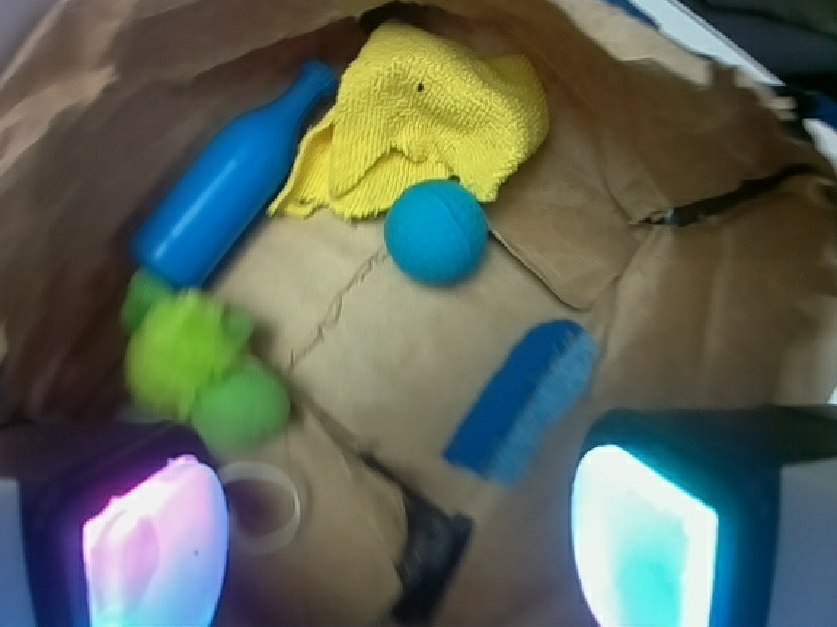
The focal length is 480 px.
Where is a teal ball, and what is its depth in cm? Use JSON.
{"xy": [435, 232], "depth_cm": 17.5}
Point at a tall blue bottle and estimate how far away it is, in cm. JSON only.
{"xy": [230, 179], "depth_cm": 19.3}
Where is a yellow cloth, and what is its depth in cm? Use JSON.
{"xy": [428, 112], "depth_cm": 19.2}
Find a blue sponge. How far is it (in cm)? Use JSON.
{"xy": [521, 400], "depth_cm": 18.2}
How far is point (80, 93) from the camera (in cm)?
14.0
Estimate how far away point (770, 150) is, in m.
0.113
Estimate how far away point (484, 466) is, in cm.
17.5
